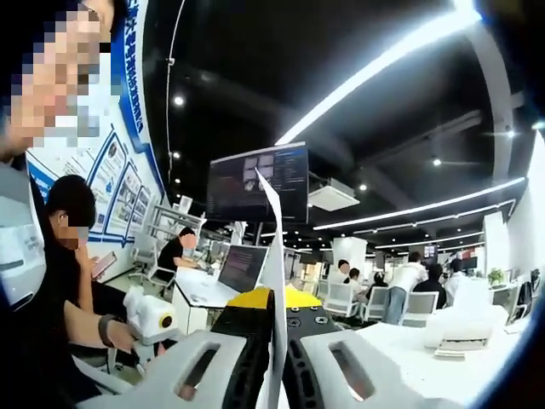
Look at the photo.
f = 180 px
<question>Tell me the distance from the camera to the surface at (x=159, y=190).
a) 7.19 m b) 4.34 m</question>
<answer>b</answer>
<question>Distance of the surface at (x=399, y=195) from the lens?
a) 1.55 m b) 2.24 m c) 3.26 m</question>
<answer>c</answer>
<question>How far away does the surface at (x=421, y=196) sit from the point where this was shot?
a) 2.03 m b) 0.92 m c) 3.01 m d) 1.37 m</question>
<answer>c</answer>
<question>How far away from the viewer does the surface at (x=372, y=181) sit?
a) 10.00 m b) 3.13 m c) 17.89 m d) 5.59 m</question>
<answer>b</answer>
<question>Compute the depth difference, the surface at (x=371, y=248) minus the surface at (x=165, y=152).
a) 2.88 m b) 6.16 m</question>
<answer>a</answer>
